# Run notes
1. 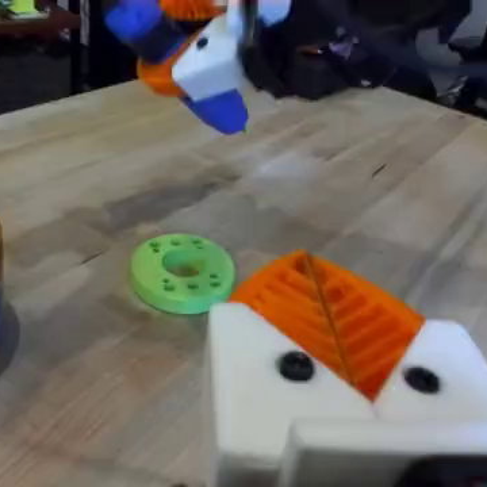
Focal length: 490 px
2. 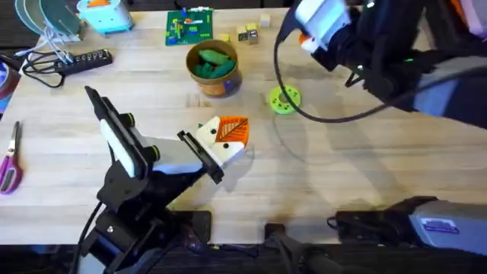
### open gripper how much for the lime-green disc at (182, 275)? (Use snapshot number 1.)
8.8 cm.

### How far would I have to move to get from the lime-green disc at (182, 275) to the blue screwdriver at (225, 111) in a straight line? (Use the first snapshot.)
14.0 cm.

